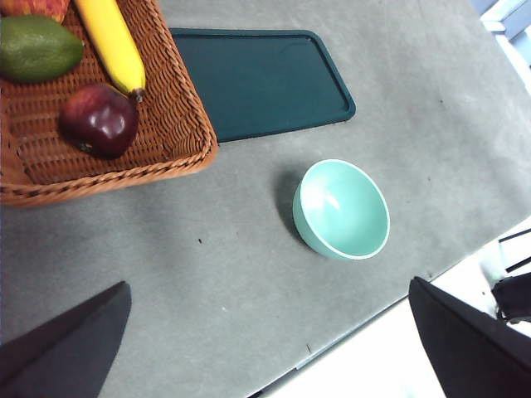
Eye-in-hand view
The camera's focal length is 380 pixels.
Query: Determine which is closer to the fingertips between the plum @ 99,119 and the banana @ 111,42. Answer in JSON.
Result: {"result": "plum"}
Query: How far does the hand need to go straight ahead to be even with the wicker basket @ 178,124 in centimeters? Answer in JSON.
Result: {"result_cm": 28.5}
Query: need to line the fingers up with the wicker basket @ 178,124, which way, left or right? Answer in JSON.
Result: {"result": "left"}
Query: In the wrist-mounted camera's picture, how far above or below the tool's aim does the wicker basket @ 178,124 appear in centimeters? Answer in JSON. Positive means up.
Result: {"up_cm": 0.7}
